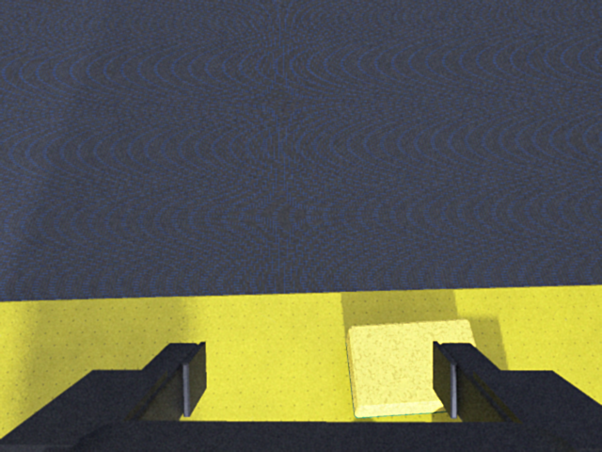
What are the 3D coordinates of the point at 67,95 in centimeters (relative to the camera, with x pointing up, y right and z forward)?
(54.2, -97.3, 183.9)

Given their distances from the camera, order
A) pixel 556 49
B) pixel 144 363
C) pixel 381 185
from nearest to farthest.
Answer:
1. pixel 144 363
2. pixel 381 185
3. pixel 556 49

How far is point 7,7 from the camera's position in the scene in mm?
2203

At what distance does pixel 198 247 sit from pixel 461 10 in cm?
170.8

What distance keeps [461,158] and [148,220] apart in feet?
3.721

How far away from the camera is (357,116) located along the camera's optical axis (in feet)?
5.734

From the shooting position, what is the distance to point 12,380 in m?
0.360

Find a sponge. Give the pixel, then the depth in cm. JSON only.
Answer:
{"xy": [398, 365], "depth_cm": 32.4}

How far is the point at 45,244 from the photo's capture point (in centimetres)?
144.6

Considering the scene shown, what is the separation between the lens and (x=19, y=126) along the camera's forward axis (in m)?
1.744

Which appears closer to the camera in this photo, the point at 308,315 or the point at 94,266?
the point at 308,315

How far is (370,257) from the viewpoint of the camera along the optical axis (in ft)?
4.599

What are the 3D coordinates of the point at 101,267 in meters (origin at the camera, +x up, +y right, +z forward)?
(-0.132, -0.631, 1.396)

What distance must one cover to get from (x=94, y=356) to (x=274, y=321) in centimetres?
15.2

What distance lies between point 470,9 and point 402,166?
107.7cm

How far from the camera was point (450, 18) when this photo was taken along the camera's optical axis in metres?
2.096

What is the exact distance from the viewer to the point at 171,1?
220.9cm

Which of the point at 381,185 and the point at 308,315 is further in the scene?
the point at 381,185
